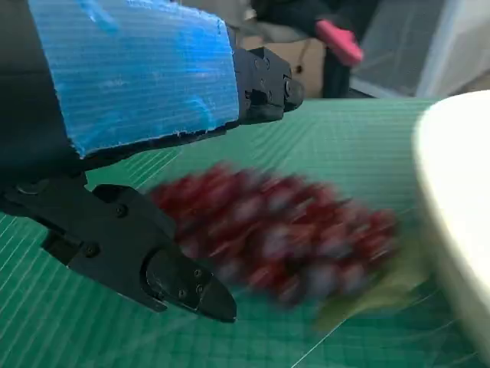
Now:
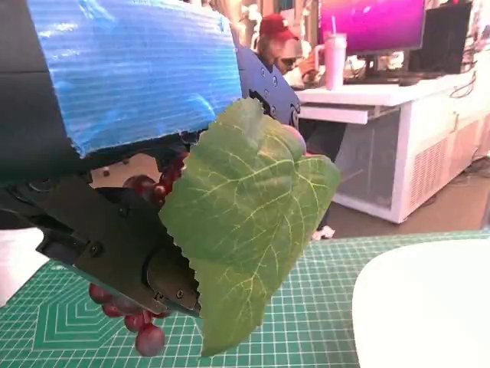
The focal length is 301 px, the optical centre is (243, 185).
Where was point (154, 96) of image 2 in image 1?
moved
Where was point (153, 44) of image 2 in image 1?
moved
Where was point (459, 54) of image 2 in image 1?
out of view
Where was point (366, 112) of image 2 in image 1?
out of view
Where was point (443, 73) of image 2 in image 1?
out of view
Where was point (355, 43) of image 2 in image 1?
out of view
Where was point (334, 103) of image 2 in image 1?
out of view
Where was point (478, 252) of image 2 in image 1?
out of view
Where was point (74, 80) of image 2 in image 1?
on the gripper
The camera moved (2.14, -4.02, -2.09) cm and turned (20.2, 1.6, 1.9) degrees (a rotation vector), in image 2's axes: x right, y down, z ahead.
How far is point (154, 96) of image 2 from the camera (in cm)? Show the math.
In image 1: it moved, so can't triangulate
Depth ≈ 6.6 cm
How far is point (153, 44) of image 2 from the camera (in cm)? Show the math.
In image 1: it moved, so can't triangulate
Depth ≈ 6.5 cm
